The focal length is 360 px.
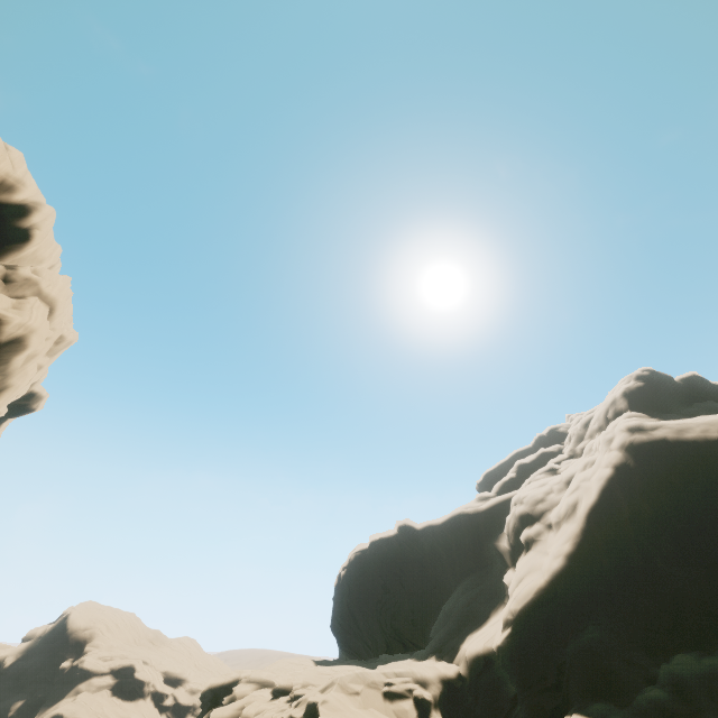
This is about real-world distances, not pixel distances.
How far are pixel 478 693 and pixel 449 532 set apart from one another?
17.7 metres

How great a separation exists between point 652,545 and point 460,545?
18709 millimetres

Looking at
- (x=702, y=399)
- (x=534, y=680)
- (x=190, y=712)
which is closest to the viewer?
(x=534, y=680)

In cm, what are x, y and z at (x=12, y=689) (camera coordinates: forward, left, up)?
(6259, 6034, -5761)

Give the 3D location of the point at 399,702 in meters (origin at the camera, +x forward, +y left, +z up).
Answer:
(19.05, -2.17, -18.24)

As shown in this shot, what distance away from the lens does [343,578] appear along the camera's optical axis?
42938mm

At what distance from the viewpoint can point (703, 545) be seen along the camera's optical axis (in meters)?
18.9

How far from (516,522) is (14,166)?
45.3m

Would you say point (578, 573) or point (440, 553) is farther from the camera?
point (440, 553)

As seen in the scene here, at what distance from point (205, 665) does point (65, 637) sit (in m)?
28.5

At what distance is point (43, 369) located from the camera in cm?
2839

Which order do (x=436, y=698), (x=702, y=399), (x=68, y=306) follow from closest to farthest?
(x=436, y=698) → (x=68, y=306) → (x=702, y=399)

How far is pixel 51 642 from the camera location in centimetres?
6988

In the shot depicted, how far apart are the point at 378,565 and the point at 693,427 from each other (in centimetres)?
3255

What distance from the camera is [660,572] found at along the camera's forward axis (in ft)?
66.0

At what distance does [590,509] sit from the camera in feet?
75.5

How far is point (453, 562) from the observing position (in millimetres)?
36500

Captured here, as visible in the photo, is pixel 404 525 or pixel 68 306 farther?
pixel 404 525

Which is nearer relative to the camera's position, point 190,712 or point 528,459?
point 528,459

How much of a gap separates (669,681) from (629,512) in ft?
30.2

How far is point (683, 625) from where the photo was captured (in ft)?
60.1

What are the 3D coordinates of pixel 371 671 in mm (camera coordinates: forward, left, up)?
(20094, -722, -17488)

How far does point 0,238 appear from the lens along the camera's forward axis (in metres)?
24.5
